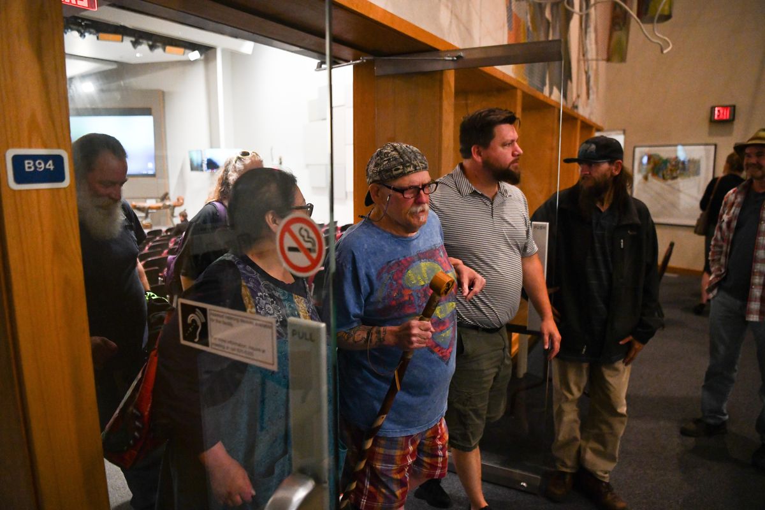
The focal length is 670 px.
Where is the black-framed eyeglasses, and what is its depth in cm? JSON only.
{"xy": [414, 189], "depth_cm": 171.1}
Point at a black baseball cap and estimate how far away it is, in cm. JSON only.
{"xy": [598, 150], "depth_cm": 237.1}
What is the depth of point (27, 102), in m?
1.137
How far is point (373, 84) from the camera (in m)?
2.341
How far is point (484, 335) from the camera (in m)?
2.206
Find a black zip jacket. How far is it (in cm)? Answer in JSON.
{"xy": [623, 277], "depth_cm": 233.7}
